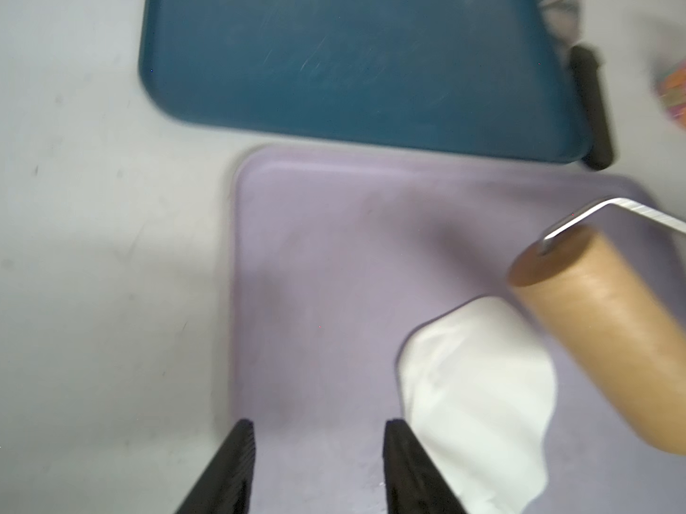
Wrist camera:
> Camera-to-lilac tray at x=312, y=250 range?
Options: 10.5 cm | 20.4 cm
20.4 cm
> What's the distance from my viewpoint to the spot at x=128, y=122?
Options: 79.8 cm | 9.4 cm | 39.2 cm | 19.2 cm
19.2 cm
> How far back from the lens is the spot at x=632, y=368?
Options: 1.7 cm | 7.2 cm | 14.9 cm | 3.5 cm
14.9 cm
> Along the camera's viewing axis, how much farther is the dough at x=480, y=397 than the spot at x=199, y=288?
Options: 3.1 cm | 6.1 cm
3.1 cm
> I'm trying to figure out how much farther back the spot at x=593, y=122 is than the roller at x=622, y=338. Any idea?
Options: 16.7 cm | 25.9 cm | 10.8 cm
16.7 cm
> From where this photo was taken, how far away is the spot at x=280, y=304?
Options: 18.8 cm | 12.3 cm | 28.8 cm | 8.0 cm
18.8 cm
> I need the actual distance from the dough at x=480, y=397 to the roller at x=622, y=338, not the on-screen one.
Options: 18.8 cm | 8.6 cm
8.6 cm
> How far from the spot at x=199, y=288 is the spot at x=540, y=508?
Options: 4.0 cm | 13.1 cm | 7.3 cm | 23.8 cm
23.8 cm
